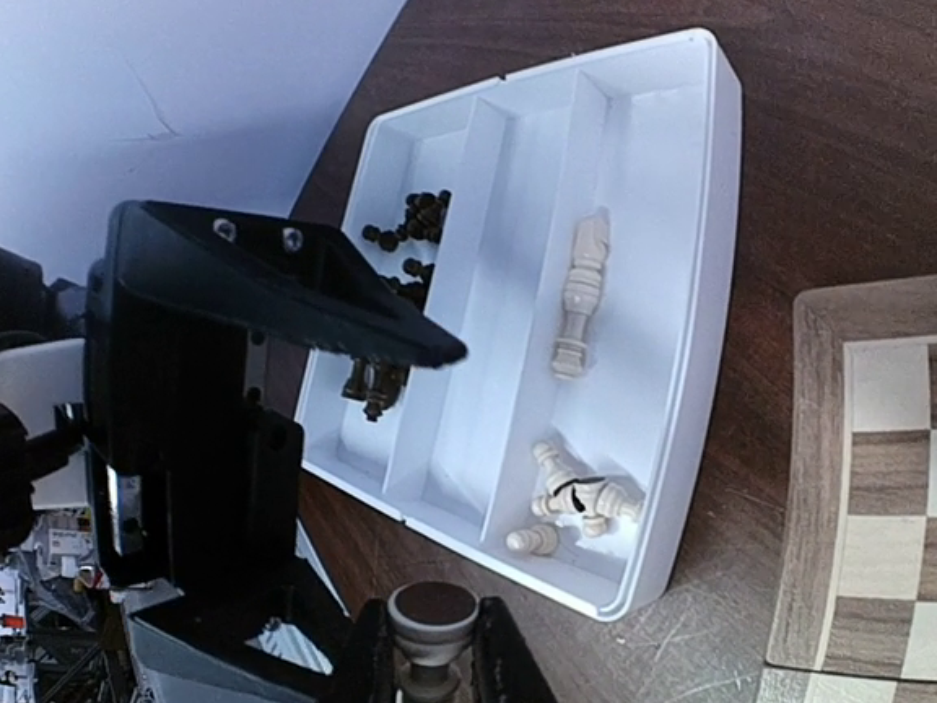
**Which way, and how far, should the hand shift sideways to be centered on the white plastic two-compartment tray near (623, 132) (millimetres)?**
right 109

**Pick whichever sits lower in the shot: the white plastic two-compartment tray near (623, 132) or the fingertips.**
the fingertips

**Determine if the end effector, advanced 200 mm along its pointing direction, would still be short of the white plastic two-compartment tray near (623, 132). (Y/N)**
Y

